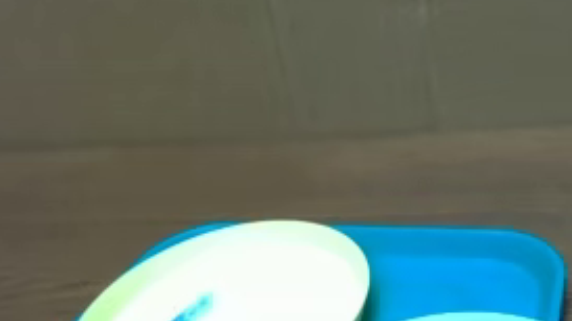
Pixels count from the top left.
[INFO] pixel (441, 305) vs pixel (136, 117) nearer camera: pixel (441, 305)
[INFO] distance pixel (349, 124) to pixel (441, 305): 12.2 inches
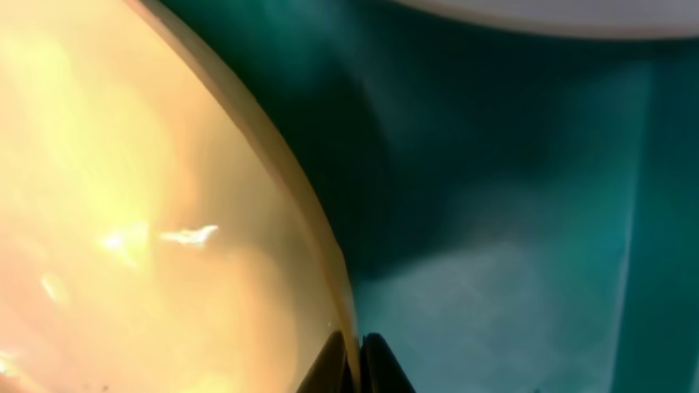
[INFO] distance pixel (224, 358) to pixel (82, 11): 3.7 inches
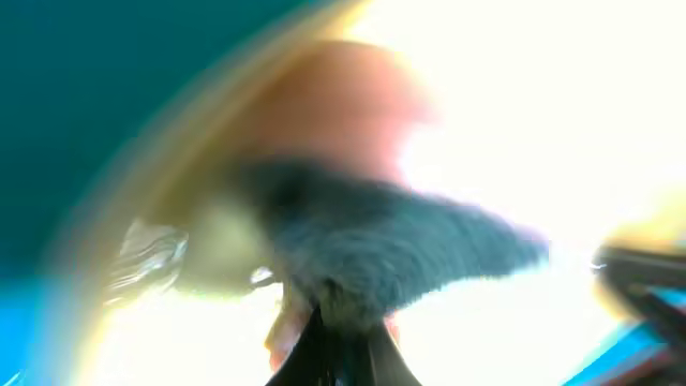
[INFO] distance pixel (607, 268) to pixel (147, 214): 6.0 inches
